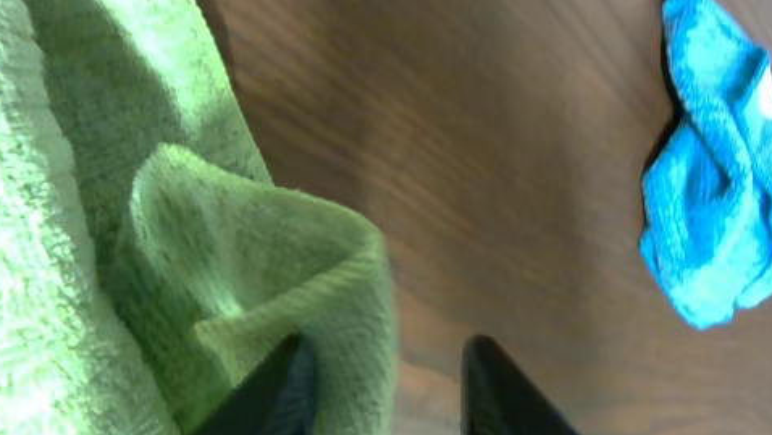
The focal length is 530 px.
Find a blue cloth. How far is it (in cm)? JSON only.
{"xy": [722, 183], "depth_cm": 28.5}
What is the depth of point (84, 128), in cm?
14.1
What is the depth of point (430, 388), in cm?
23.7
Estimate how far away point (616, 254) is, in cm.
30.5
